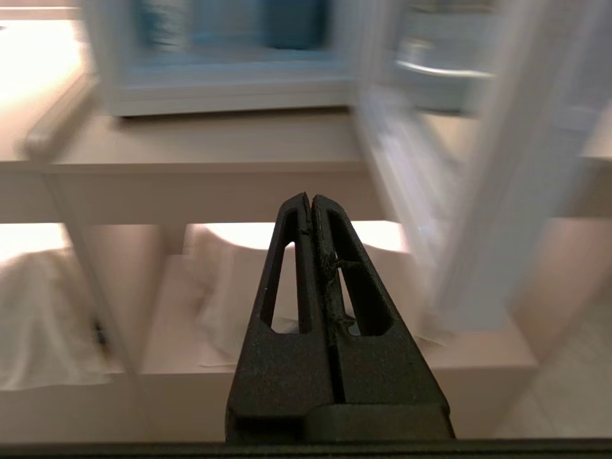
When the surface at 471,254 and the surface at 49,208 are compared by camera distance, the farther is the surface at 49,208.
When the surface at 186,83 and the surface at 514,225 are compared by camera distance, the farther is the surface at 186,83.
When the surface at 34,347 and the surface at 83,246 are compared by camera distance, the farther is the surface at 34,347.
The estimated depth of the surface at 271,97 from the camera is 56.1 cm.
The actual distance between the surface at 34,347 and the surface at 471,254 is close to 84.3 cm.
